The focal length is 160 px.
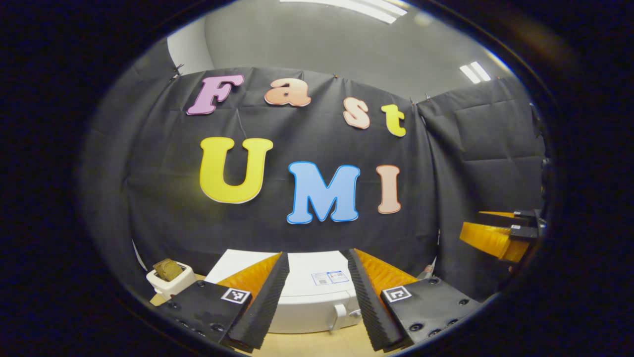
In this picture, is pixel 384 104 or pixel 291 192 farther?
pixel 384 104

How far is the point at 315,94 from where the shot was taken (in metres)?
0.787

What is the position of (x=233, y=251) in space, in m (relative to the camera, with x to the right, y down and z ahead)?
(-0.292, 0.279, 0.450)

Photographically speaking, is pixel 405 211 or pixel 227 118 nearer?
pixel 227 118

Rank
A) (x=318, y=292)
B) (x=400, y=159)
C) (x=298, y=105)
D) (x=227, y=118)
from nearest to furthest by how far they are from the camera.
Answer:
(x=318, y=292) < (x=227, y=118) < (x=298, y=105) < (x=400, y=159)

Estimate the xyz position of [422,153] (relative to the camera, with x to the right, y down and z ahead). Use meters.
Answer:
(0.736, -0.216, 0.908)

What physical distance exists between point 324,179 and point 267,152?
299mm

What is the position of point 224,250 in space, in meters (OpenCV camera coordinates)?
(-0.409, 0.352, 0.554)

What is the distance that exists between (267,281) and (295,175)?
624 mm

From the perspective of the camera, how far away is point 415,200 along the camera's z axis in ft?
2.810

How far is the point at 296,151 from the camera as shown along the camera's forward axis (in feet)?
2.383

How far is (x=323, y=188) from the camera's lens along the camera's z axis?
0.731 metres

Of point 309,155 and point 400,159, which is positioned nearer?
point 309,155

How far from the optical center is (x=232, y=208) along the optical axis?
59.8 centimetres

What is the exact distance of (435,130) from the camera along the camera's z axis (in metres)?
0.887

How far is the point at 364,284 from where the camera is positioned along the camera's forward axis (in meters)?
0.077

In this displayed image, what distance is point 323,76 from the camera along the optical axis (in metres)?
0.823

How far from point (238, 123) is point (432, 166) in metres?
1.227

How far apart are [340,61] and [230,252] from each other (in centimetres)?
123.8

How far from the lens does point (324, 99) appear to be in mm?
803

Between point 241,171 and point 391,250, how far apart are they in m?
0.942

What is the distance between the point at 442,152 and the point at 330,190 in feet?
2.809

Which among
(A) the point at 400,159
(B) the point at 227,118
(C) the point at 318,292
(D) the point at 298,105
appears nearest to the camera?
(C) the point at 318,292
